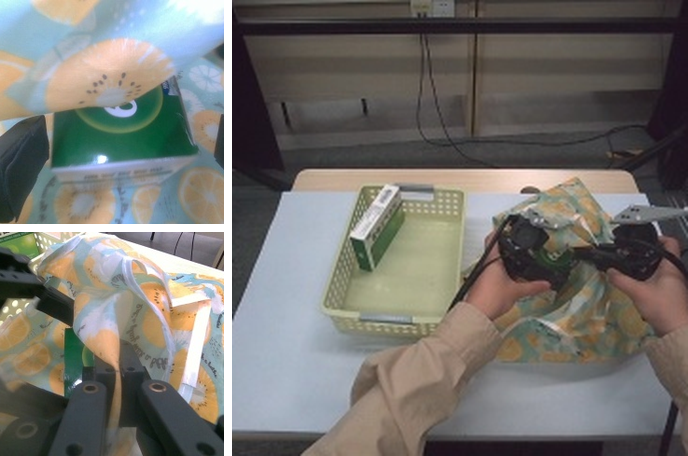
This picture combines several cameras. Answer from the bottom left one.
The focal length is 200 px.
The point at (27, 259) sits 0.159 m from the camera.
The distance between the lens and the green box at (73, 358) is 0.151 m.
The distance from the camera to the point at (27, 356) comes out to 0.251 m.
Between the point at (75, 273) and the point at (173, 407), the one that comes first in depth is the point at (173, 407).
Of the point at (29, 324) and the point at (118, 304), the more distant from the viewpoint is the point at (29, 324).
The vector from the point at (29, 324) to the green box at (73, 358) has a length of 0.144 m.
